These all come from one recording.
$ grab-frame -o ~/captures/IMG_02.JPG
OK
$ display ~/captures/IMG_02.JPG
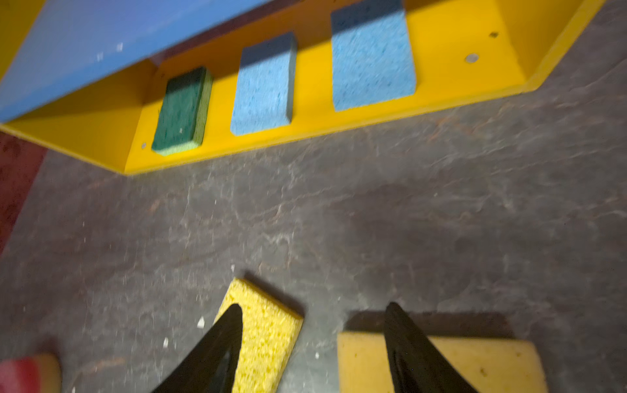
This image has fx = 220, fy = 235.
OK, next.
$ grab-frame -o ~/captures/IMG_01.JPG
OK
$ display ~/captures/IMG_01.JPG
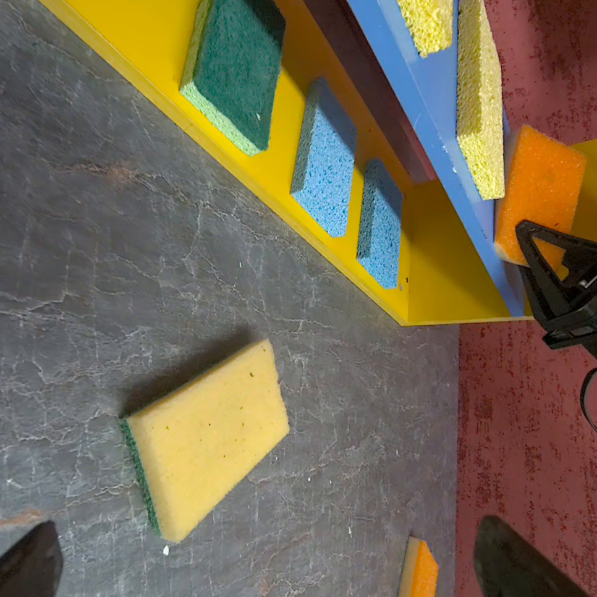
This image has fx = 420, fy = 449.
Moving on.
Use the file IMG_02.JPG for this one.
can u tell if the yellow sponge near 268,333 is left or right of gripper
Pretty sure it's left.
